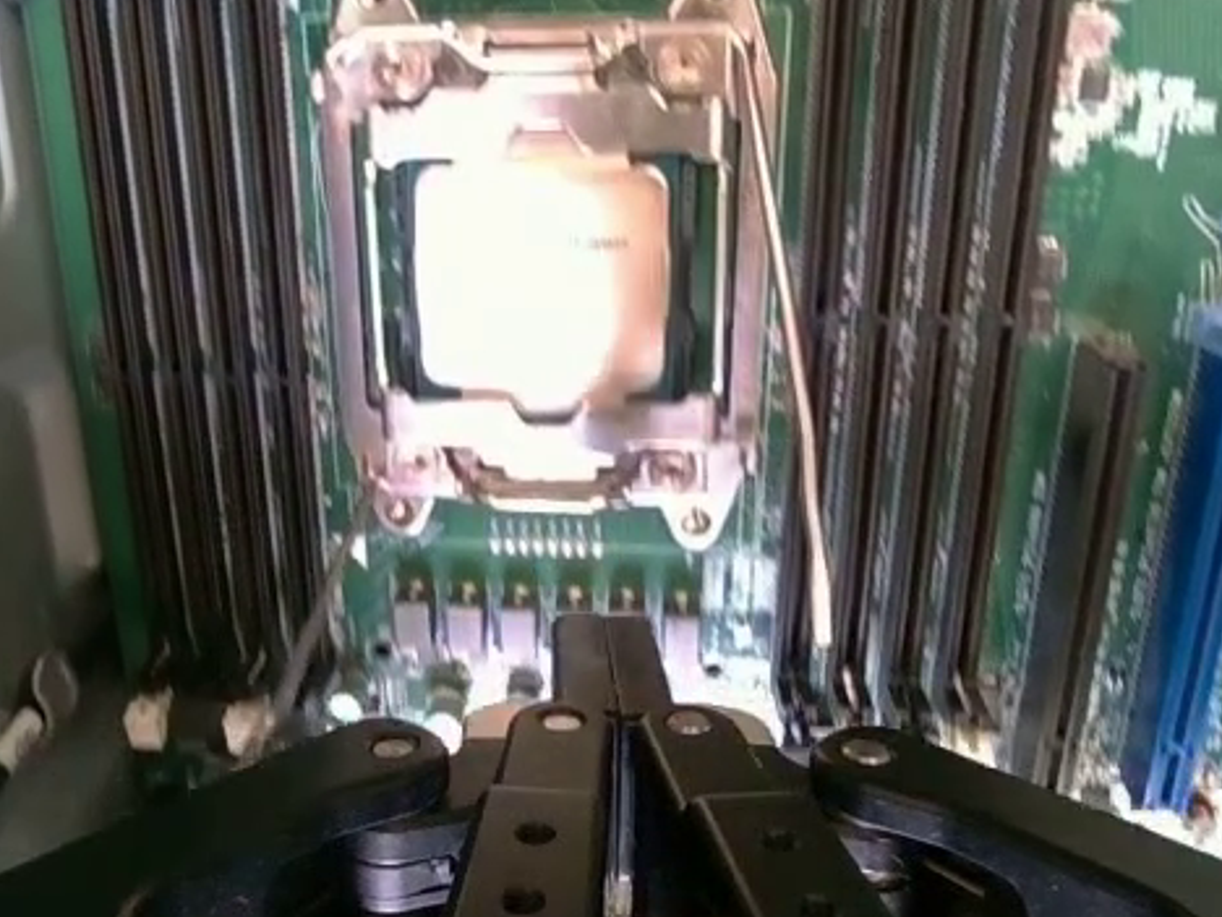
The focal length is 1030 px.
Where along the depth axis is the cpu, counting from the camera, in millimeters? Reply in plain English.
Around 174 millimetres.
will need to grip the cpu, how wide is it
Use millimeters. Reply in plain English.
It's about 44 millimetres across.
